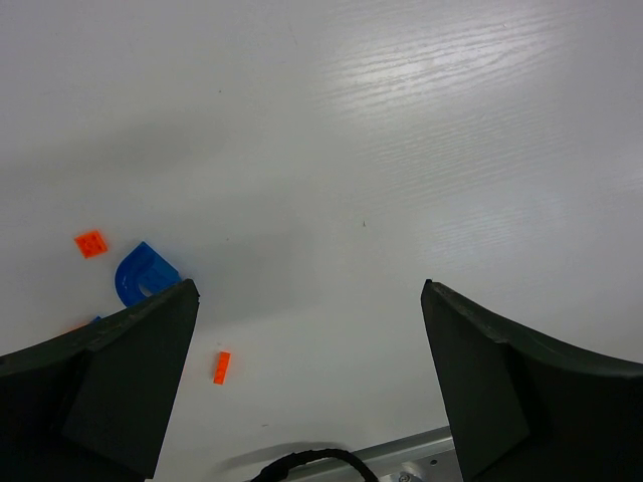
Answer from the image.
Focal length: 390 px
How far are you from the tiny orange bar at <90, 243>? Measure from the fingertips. 20 centimeters.
